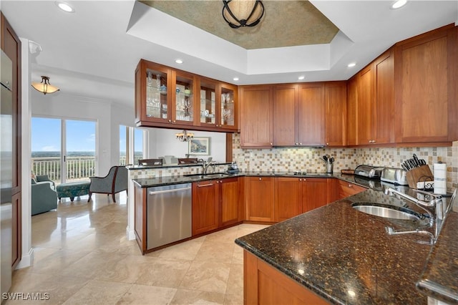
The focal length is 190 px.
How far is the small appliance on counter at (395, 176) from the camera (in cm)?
222.9
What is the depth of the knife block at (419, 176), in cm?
189.6
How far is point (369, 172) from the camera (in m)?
2.64
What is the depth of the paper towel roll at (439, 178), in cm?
162.5
